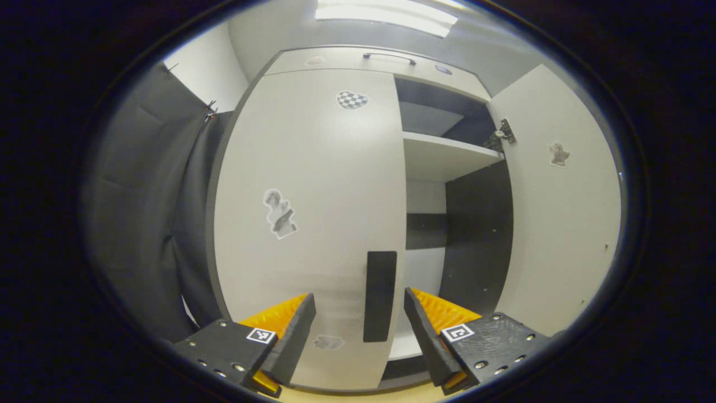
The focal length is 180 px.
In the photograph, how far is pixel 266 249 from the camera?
188 millimetres

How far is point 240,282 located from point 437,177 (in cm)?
51.5

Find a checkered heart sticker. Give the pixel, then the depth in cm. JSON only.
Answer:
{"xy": [352, 99], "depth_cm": 21.9}

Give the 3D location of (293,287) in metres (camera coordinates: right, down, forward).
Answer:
(-0.077, 0.114, 0.185)

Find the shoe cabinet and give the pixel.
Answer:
[386,59]

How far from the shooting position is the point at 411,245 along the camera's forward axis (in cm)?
48.7

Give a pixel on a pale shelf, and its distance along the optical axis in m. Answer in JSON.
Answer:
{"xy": [447, 159], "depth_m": 0.331}

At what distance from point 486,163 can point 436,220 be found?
0.248 meters

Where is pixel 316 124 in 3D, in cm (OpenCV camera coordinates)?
(-5.3, -12.0, 21.0)

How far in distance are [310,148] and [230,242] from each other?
0.566 feet

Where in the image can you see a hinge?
(503,133)

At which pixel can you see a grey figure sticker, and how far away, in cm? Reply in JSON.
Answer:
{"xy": [278, 213], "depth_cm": 19.4}

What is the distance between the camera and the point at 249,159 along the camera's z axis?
0.650ft

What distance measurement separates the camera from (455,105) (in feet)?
1.031

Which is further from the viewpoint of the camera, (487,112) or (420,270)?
(420,270)

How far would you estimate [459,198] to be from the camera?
444mm

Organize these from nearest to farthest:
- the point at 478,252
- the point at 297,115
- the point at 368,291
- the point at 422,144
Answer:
the point at 368,291, the point at 297,115, the point at 422,144, the point at 478,252

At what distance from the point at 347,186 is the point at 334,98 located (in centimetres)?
15.4

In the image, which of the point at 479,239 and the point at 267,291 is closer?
the point at 267,291

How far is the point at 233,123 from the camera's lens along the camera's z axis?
7.98 inches

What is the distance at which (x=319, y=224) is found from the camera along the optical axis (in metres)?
0.196

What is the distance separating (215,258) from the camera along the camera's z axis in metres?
0.178
